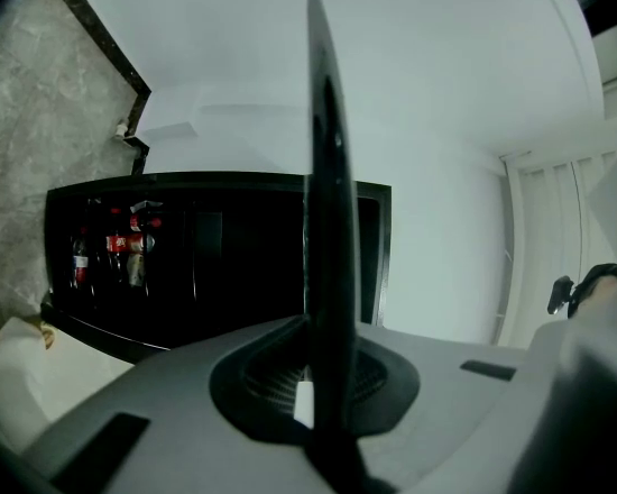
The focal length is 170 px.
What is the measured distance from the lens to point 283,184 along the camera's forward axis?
30.1cm

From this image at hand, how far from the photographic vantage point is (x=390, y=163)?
2.546ft

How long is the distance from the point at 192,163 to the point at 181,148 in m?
0.102

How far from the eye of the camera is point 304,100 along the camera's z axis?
61.5 centimetres

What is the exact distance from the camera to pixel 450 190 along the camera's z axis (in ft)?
2.855

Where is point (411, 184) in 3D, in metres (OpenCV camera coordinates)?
(0.570, -0.339, 0.817)

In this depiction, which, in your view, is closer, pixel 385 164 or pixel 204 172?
pixel 204 172

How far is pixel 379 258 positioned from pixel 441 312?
3.307 ft

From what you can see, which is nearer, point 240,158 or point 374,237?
point 374,237

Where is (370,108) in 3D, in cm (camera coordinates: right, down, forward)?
(32.0, -70.5, 68.0)

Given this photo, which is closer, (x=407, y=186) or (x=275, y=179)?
(x=275, y=179)

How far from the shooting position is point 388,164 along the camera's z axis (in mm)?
774

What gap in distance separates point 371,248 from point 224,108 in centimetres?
83.7

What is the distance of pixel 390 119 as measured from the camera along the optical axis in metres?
0.714

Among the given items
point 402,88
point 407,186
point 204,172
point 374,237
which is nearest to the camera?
point 204,172

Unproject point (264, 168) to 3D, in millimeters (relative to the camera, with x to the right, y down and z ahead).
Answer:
(-193, -337, 678)

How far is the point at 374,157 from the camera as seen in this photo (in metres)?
0.755

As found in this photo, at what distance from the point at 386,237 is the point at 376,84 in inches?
30.90

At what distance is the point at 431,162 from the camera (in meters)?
0.813

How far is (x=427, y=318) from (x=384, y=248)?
91.5cm

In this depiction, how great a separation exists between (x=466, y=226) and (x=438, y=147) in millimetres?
570

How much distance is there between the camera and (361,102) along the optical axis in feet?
2.177

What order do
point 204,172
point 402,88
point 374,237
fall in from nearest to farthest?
1. point 204,172
2. point 374,237
3. point 402,88
